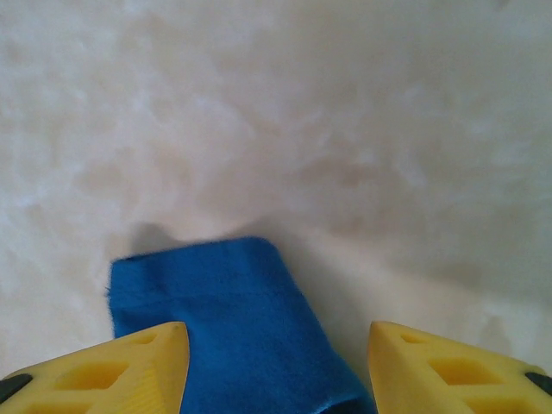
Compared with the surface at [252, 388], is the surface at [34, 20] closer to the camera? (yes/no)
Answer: No
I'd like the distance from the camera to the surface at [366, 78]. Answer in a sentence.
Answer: The surface at [366, 78] is at a depth of 11.3 centimeters.
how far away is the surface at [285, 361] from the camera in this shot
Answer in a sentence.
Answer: As far as I can tell, the surface at [285, 361] is 11.4 centimeters from the camera.
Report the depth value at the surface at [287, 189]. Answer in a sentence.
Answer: The surface at [287, 189] sits 12.3 centimeters from the camera.
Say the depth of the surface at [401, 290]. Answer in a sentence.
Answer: The scene depth at the surface at [401, 290] is 11.4 centimeters.
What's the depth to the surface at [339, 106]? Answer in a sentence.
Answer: The range from the camera to the surface at [339, 106] is 11.6 centimeters.
